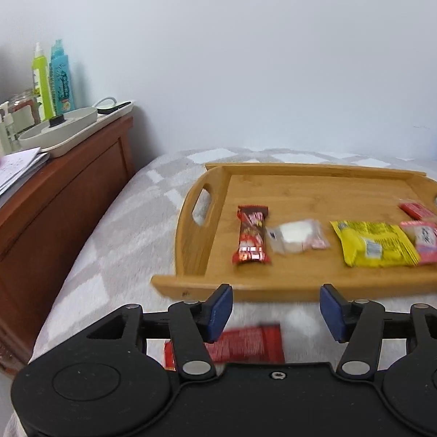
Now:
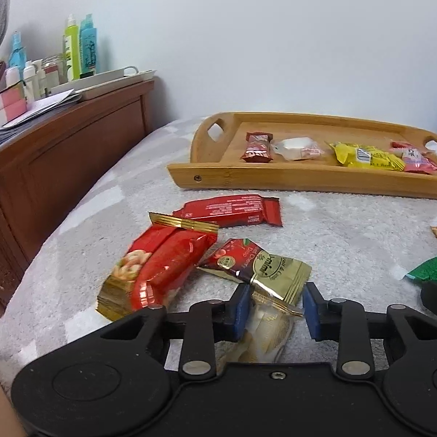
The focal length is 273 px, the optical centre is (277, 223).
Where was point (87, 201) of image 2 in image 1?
[71, 292]
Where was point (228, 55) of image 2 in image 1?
[214, 82]
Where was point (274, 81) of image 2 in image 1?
[266, 111]
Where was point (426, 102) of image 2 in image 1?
[430, 128]
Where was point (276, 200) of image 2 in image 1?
[277, 326]
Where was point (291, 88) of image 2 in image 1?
[285, 118]
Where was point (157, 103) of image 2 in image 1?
[138, 136]
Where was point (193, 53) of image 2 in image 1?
[174, 81]
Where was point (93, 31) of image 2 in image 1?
[64, 59]
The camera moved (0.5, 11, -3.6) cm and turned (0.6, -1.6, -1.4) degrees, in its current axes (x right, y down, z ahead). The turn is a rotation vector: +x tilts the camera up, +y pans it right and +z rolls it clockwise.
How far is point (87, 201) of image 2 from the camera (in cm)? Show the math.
In image 1: (71, 292)
Lens distortion: too large to triangulate
Estimated depth: about 29.3 cm
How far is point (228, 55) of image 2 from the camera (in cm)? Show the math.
In image 1: (214, 82)
Lens distortion: too large to triangulate
Estimated depth: about 58.3 cm
